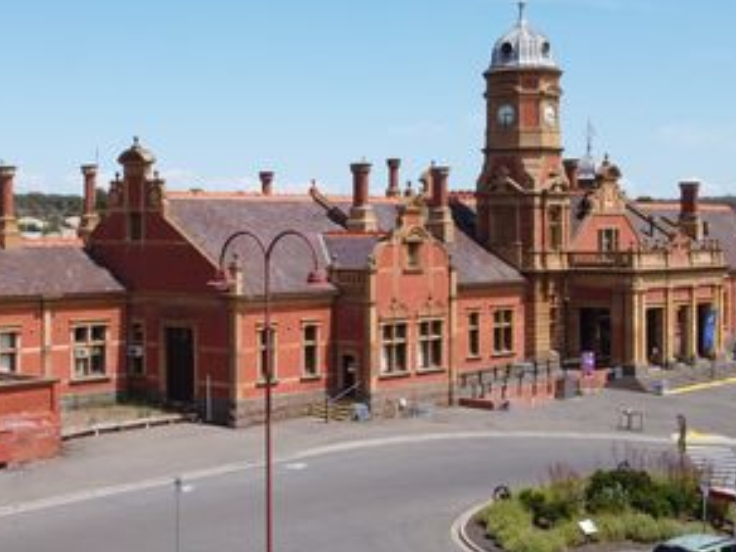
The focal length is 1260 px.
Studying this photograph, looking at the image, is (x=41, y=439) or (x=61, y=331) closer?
(x=41, y=439)

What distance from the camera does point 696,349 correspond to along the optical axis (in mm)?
65929

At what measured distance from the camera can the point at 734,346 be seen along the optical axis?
70.5 metres

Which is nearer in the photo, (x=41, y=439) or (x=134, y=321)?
(x=41, y=439)

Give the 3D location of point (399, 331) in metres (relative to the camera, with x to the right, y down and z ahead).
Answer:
(1.23, 2.22, 51.22)

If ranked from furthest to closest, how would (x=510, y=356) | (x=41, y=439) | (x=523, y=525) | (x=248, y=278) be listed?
(x=510, y=356) → (x=248, y=278) → (x=41, y=439) → (x=523, y=525)

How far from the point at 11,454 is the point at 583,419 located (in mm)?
23331

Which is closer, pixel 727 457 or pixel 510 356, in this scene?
pixel 727 457

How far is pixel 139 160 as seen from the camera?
49.4 m

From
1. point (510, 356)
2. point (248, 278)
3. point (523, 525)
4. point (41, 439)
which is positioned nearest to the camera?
point (523, 525)

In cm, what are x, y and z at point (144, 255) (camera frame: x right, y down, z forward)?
(-879, -78, 4922)

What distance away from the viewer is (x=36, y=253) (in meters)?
49.0

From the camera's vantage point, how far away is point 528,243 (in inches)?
2348

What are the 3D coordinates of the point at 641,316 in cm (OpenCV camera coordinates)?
(1272, 185, 6093)

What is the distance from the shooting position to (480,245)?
6008 cm

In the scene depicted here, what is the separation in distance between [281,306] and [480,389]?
38.0 ft

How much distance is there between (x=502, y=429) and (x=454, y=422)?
217cm

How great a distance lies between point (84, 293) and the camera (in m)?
48.0

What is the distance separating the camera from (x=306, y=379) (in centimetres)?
4901

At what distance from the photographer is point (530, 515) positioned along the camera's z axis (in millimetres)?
32597

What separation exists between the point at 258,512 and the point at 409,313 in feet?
63.7

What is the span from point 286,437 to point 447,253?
12.5 meters

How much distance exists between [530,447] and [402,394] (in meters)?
7.73
